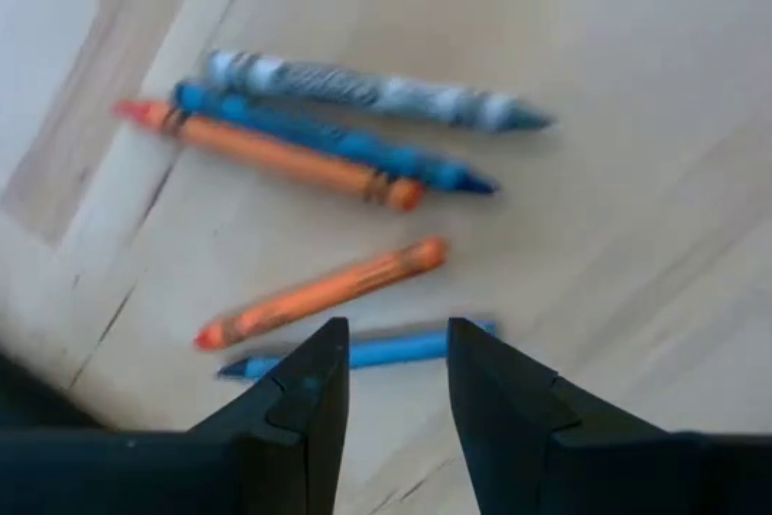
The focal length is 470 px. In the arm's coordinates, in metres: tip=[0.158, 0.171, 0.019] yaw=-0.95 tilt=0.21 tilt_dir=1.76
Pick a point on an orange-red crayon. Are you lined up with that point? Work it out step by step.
Orange-red crayon: pixel (401, 265)
Going straight down, the gripper lands at: (414, 297)
Gap right in the picture ≈ -0.003 m
Gap up in the picture ≈ 0.011 m
Picture right, in the arm's axes = (cos(yaw), sin(yaw)) = (cos(-0.95), sin(-0.95)) = (0.582, -0.813)
Picture up, in the arm's axes = (-sin(yaw), cos(yaw)) = (0.813, 0.582)
Move = gap right · picture right + gap up · picture up = -0.003 · (0.582, -0.813) + 0.011 · (0.813, 0.582) = (0.007, 0.009) m
Goal = tip + move = (0.158, 0.171) + (0.007, 0.009) = (0.165, 0.180) m
Distance to move = √(0.007² + 0.009²) = 0.011 m
Lined up (within 0.02 m)? 0.011 < 0.02, so yes
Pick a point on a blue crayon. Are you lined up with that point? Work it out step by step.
Blue crayon: pixel (403, 162)
Going straight down, the gripper lands at: (414, 297)
Gap right in the picture ≈ -0.003 m
Gap up in the picture ≈ 0.040 m
Picture right, in the arm's axes = (cos(yaw), sin(yaw)) = (cos(-0.95), sin(-0.95)) = (0.582, -0.813)
Picture up, in the arm's axes = (-sin(yaw), cos(yaw)) = (0.813, 0.582)
Move = gap right · picture right + gap up · picture up = -0.003 · (0.582, -0.813) + 0.040 · (0.813, 0.582) = (0.031, 0.026) m
Goal = tip + move = (0.158, 0.171) + (0.031, 0.026) = (0.189, 0.197) m
Distance to move = √(0.031² + 0.026²) = 0.040 m
Lined up (within 0.02 m)? 0.040 ≥ 0.02, so no
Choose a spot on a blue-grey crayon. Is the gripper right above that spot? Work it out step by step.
Blue-grey crayon: pixel (258, 73)
Going straight down, the gripper lands at: (414, 297)
Gap right in the picture ≈ -0.041 m
Gap up in the picture ≈ 0.063 m
Picture right, in the arm's axes = (cos(yaw), sin(yaw)) = (cos(-0.95), sin(-0.95)) = (0.582, -0.813)
Picture up, in the arm's axes = (-sin(yaw), cos(yaw)) = (0.813, 0.582)
Move = gap right · picture right + gap up · picture up = -0.041 · (0.582, -0.813) + 0.063 · (0.813, 0.582) = (0.027, 0.070) m
Goal = tip + move = (0.158, 0.171) + (0.027, 0.070) = (0.185, 0.241) m
Distance to move = √(0.027² + 0.070²) = 0.075 m
Lined up (within 0.02 m)? 0.075 ≥ 0.02, so no
